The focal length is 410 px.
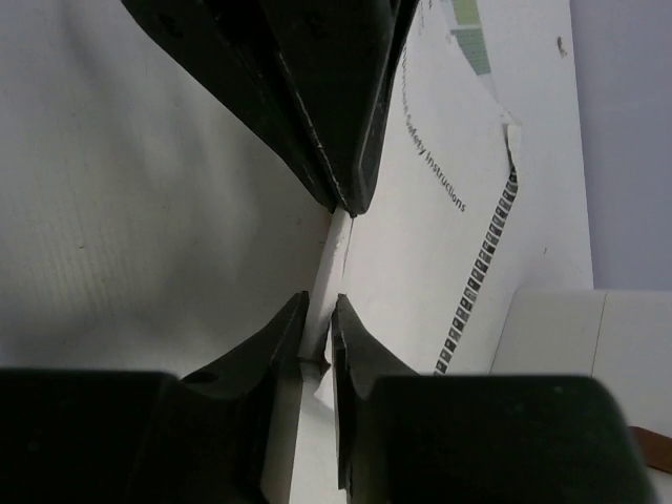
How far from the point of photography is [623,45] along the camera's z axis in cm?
51.9

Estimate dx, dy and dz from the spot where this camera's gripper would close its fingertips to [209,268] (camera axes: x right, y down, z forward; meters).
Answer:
(-0.048, -0.012, 0.027)

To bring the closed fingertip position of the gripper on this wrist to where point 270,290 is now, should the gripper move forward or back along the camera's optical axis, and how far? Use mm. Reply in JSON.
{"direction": "forward", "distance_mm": 48}

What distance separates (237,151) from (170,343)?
0.09 metres

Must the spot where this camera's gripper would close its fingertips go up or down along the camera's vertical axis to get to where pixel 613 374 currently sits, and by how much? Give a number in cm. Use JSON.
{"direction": "down", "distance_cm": 6.8}

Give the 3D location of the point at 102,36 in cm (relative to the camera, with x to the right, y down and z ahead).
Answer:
(-8.6, -8.2, 14.9)

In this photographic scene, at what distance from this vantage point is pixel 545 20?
0.47 metres

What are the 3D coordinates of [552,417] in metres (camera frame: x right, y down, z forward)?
(0.017, 0.013, 0.032)

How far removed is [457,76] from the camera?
0.31m

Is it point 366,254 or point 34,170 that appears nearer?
point 34,170

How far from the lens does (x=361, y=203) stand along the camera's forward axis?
12.8 cm

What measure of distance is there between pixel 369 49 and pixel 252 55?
0.03m

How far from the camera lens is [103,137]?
14.9 cm

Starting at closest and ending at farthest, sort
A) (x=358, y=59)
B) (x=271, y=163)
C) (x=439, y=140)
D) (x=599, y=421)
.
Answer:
(x=599, y=421) → (x=358, y=59) → (x=271, y=163) → (x=439, y=140)

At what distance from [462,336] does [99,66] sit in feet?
0.94

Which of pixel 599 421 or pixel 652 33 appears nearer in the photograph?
pixel 599 421

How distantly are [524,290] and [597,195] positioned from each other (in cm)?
28.6

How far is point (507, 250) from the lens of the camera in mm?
383

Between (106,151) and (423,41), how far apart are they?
0.22m

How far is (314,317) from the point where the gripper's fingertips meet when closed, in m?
0.02

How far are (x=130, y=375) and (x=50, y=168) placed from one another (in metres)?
0.14

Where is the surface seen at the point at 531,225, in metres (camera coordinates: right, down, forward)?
(0.203, -0.034, 0.425)

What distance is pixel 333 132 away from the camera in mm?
96

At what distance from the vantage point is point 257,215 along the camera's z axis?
194 millimetres

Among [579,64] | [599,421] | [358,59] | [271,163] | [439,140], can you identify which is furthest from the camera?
[579,64]

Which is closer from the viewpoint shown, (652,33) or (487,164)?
(487,164)

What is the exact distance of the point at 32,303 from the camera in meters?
0.13
